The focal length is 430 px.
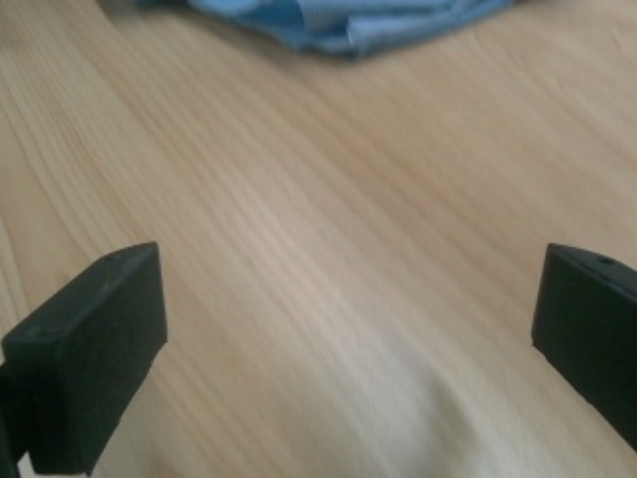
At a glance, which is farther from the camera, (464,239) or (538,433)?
(464,239)

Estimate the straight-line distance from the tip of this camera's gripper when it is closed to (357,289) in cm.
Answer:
4.0

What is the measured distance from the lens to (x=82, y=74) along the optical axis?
0.212m

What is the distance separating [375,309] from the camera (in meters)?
0.147

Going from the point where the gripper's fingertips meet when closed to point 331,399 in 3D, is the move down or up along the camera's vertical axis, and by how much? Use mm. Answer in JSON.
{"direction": "down", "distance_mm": 42}

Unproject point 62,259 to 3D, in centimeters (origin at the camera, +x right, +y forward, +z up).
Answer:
(-9.3, 15.4, -0.8)

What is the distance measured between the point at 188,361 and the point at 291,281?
0.043 meters

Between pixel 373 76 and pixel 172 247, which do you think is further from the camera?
pixel 373 76

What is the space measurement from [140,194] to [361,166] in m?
0.090

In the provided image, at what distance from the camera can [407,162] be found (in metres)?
0.183

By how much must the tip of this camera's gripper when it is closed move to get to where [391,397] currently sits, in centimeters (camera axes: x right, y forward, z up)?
(1.5, 1.9, -4.1)

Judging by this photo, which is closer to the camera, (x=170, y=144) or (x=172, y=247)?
(x=172, y=247)

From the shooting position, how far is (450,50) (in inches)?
8.92

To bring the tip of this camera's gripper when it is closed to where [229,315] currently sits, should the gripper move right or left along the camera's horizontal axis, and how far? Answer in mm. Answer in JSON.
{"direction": "left", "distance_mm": 36}

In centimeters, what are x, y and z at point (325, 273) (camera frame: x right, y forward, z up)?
(0.2, 15.3, -1.2)

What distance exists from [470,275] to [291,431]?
8.0 cm

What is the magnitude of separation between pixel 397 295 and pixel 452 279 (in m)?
0.021

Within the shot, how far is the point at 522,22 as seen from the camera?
242mm

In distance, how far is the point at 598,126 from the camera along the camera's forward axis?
0.646 feet

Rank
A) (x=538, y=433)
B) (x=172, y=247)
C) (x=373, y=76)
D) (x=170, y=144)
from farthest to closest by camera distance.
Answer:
(x=373, y=76), (x=170, y=144), (x=172, y=247), (x=538, y=433)

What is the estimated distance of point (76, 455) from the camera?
0.061 meters

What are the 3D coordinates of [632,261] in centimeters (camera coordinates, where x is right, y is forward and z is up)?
(11.4, 15.9, -0.8)

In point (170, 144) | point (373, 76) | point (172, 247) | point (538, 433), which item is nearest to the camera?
point (538, 433)

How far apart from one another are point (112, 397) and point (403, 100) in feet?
0.585

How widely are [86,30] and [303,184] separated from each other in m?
0.163

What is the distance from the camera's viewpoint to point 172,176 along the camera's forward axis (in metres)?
0.177

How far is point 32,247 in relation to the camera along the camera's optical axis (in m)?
0.157
